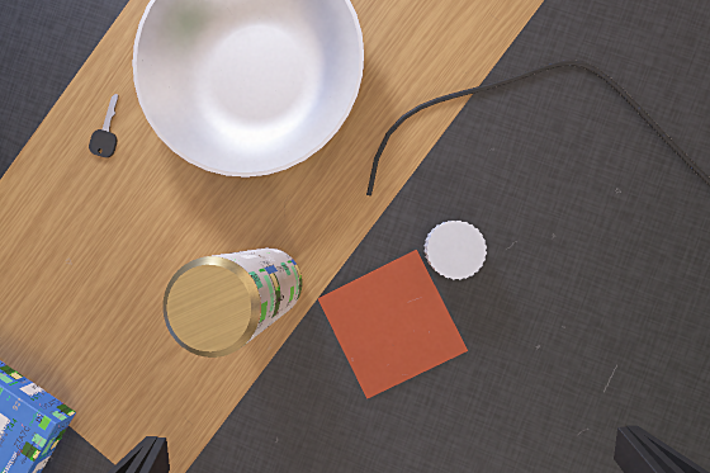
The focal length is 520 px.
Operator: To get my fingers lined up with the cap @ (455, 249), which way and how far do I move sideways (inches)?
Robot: 2.8 in right
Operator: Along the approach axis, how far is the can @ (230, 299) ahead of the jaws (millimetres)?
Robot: 157 mm
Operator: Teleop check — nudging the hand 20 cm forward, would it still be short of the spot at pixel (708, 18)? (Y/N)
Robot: Y
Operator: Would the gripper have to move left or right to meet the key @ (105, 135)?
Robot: left
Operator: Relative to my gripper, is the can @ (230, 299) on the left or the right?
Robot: left
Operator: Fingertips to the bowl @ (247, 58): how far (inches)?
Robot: 13.8 in
